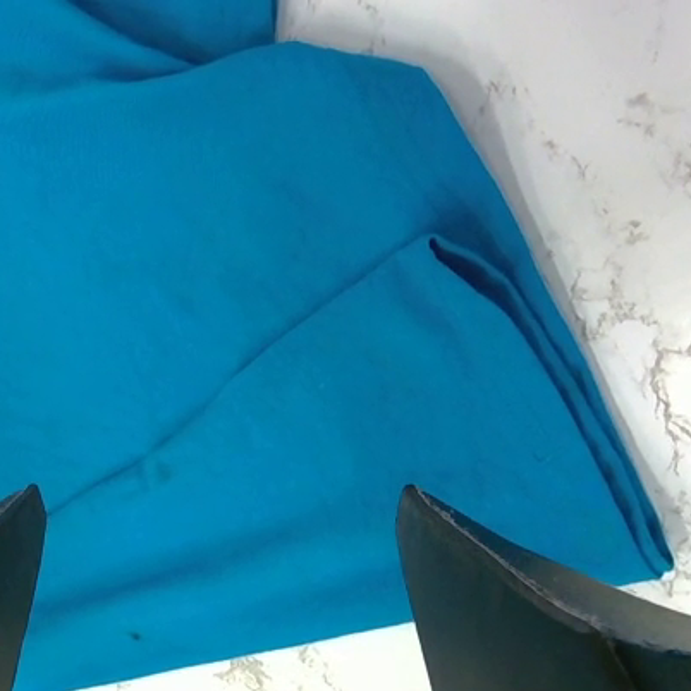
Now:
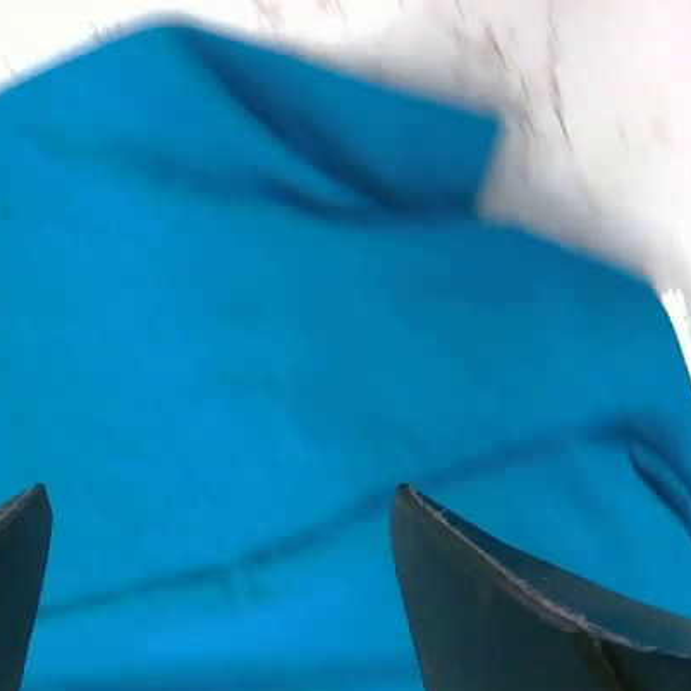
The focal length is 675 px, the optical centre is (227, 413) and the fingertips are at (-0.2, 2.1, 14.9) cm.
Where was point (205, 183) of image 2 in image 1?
[56, 84]
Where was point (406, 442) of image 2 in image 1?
[262, 292]
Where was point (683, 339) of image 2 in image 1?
[458, 110]
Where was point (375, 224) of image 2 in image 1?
[190, 82]
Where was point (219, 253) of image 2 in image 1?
[80, 149]
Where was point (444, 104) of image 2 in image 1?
out of view
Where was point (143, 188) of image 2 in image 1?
[12, 104]
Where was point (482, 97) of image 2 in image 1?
out of view
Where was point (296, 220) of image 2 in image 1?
[131, 99]
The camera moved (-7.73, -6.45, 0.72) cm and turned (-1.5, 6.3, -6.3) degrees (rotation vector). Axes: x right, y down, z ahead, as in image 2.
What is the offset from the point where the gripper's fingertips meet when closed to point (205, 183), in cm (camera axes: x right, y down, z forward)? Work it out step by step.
In image 1: (56, 84)
Lens distortion: small
Without the rotation = (56, 84) rotated by (1.5, -6.3, 6.3) degrees = (12, 29)
Shift in x = 12 - 205 = -193 px
Pixels from centre = 12 - 227 = -215 px
Depth = (focal length · move right - pixels from centre · move ahead) / shift = (675 · (-7.73) - (-215) · 0.72) / (-193) = (-5217.75 - (-154.8)) / (-193) = -5062.95 / (-193) = 26.2 cm
Right of the camera = (x - centre x) · depth / focal length = (205 - 227) · 26.2 / 675 = -0.9 cm
Down from the camera = (y - centre y) · depth / focal length = (183 - 413) · 26.2 / 675 = -8.9 cm
Offset = (right, down, depth) - fingertips = (-0.9, -8.9, 26.2) - (-0.2, 2.1, 14.9) = (-0.7, -11.0, 11.3) cm
Would closing now pinch that exact spot? no
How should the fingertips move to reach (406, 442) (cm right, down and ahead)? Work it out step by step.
In image 1: (262, 292)
Lens distortion: small
Without the rotation = (262, 292) rotated by (1.5, -6.3, 6.3) degrees = (202, 274)
Shift in x = 202 - 406 = -204 px
Pixels from centre = 202 - 227 = -25 px
Depth = (focal length · move right - pixels from centre · move ahead) / shift = (675 · (-7.73) - (-25) · 0.72) / (-204) = (-5217.75 - (-18)) / (-204) = -5199.75 / (-204) = 25.5 cm
Right of the camera = (x - centre x) · depth / focal length = (406 - 227) · 25.5 / 675 = 6.8 cm
Down from the camera = (y - centre y) · depth / focal length = (442 - 413) · 25.5 / 675 = 1.1 cm
Offset = (right, down, depth) - fingertips = (6.8, 1.1, 25.5) - (-0.2, 2.1, 14.9) = (7.0, -1.0, 10.6) cm
Would closing now pinch that exact spot? no
